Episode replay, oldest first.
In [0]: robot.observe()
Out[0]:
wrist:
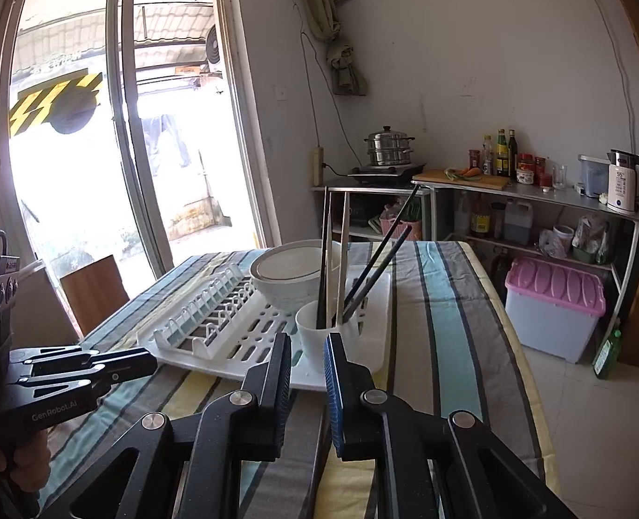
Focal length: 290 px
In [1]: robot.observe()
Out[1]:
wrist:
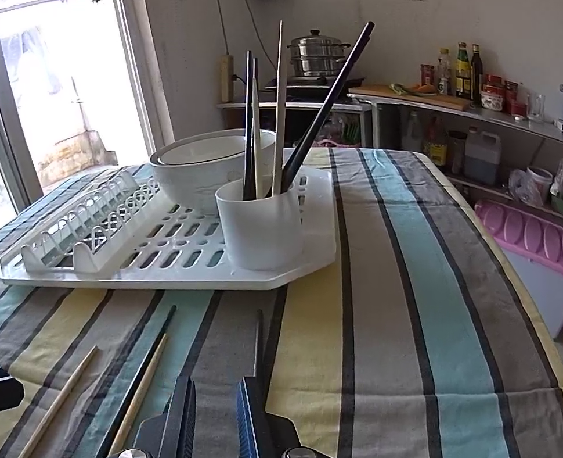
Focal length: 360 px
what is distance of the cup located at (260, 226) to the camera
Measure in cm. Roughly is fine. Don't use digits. twenty-eight centimetres
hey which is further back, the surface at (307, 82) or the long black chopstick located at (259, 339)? the surface at (307, 82)
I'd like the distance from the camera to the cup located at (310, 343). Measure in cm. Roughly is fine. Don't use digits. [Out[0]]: thirty centimetres
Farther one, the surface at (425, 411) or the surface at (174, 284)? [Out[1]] the surface at (174, 284)
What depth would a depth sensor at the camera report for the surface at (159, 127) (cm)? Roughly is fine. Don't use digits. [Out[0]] two hundred forty-six centimetres
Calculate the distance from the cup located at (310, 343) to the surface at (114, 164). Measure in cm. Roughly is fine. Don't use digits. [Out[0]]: one hundred thirty centimetres
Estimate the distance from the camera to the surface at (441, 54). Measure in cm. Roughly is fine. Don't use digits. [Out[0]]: one hundred twenty-five centimetres
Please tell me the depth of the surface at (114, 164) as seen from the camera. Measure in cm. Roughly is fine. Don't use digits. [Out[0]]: one hundred two centimetres
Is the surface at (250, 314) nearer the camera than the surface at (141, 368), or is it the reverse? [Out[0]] the surface at (141, 368)
